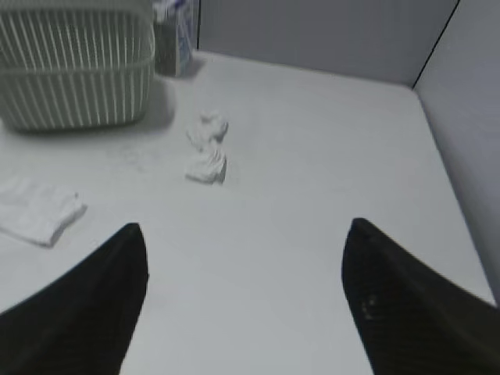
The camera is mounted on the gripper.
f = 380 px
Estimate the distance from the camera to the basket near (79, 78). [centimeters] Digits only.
43.2

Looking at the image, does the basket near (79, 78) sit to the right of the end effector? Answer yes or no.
No.

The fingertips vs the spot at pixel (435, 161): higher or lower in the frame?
Lower.

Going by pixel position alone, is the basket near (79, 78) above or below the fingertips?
Above.

